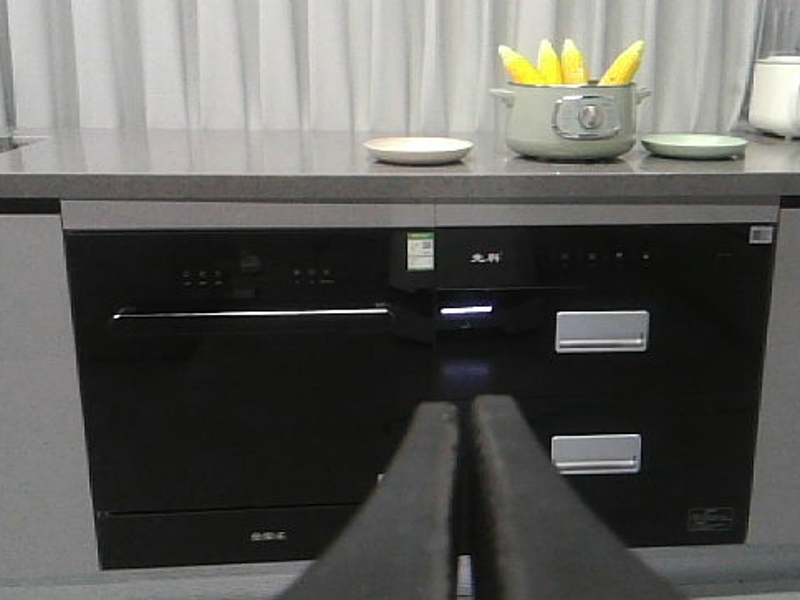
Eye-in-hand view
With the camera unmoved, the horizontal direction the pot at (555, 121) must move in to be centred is left.
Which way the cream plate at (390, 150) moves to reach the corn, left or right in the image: right.
